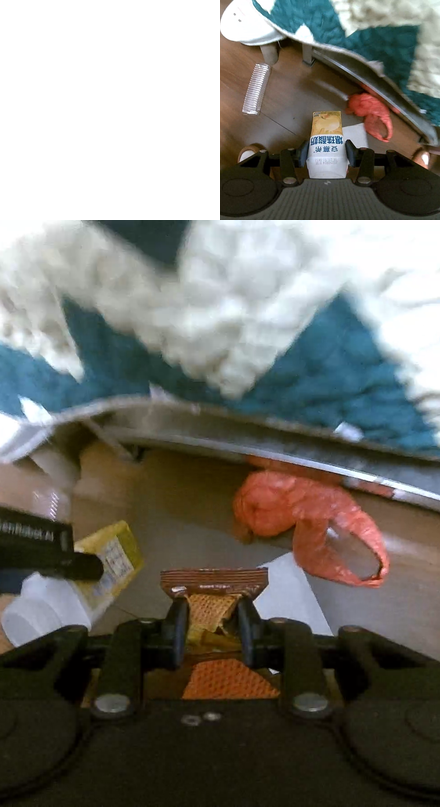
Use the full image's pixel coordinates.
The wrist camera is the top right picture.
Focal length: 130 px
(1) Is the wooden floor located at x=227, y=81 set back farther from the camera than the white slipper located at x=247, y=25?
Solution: Yes.
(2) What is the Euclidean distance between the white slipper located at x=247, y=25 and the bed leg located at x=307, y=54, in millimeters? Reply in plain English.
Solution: The estimated distance from the bed leg located at x=307, y=54 to the white slipper located at x=247, y=25 is 204 mm.
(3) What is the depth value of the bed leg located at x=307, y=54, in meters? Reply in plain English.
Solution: The distance between the lens and the bed leg located at x=307, y=54 is 0.360 m.
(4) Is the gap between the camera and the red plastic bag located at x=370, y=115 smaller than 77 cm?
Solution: Yes.
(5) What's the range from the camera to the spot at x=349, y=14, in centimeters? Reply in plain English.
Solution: The spot at x=349, y=14 has a depth from the camera of 13.9 cm.
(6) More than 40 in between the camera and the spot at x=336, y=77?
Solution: No.
